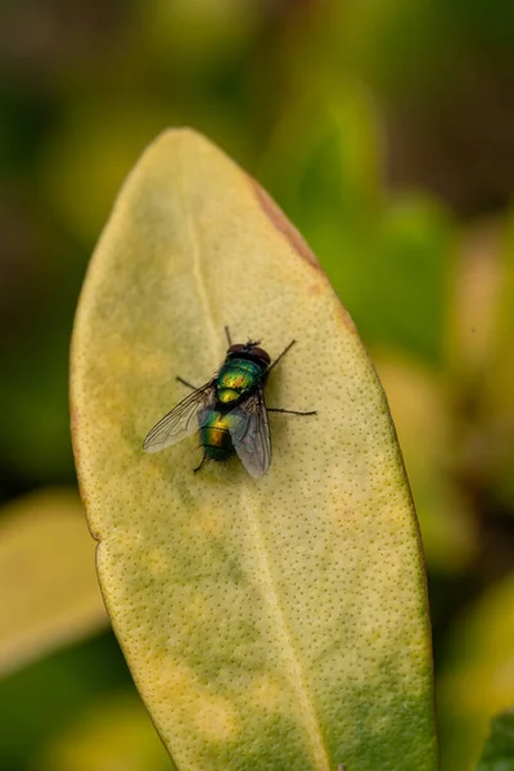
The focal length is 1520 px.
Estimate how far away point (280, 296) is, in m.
0.10
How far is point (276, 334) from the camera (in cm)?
10.5
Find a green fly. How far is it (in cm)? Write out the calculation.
Pixel: (226, 410)
Edges: (145, 451), (294, 341)
Size in the image = sqrt((294 - 145)^2 + (451 - 341)^2) = 185 px
Physical size: about 1.3 cm
Depth = focal length * physical size / size in the image = 1520 * 1.3 / 185 = 10.7 cm
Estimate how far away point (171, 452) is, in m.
0.10
